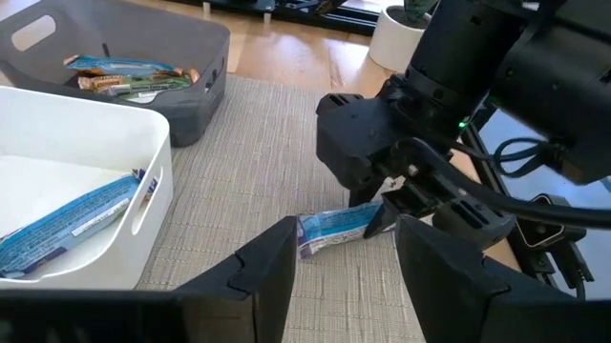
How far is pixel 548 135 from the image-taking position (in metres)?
0.157

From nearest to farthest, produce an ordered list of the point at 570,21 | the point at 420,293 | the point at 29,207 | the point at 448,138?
the point at 420,293 < the point at 570,21 < the point at 448,138 < the point at 29,207

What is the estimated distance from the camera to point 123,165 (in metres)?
0.289

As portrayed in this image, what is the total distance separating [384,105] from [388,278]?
0.158 meters

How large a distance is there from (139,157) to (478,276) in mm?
291

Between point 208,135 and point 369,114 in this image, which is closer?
point 369,114

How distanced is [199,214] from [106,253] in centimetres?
10.6

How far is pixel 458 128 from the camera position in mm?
202

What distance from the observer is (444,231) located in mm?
204

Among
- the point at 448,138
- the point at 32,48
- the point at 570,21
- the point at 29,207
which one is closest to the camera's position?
the point at 570,21

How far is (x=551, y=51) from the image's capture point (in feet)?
0.481

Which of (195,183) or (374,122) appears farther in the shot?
(195,183)

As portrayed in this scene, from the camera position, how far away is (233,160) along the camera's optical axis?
0.335 m

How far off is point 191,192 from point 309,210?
117mm

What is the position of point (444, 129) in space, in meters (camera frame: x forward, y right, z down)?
(0.200, 0.088, -0.030)

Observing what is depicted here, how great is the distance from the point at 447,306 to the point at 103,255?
0.617 ft

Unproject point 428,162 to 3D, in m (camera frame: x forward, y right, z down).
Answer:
(0.173, 0.067, -0.007)

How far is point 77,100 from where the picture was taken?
23.9 cm

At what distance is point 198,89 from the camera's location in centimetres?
30.9

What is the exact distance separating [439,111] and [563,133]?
6.6cm

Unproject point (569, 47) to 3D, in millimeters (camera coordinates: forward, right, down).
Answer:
(142, 121, -60)

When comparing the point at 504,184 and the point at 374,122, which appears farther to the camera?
the point at 504,184

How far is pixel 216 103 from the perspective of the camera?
37.2 cm
